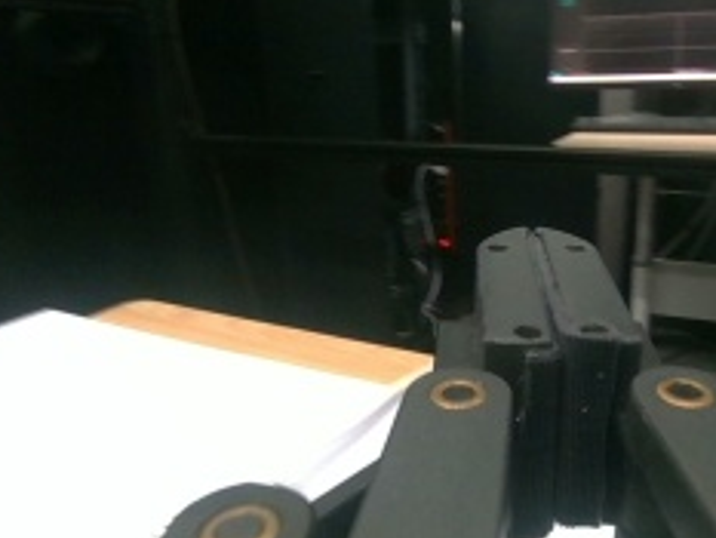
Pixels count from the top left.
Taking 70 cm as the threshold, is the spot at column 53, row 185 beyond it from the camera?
yep
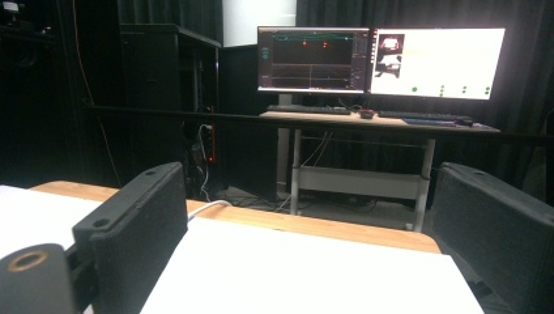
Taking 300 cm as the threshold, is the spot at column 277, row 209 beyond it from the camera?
nope
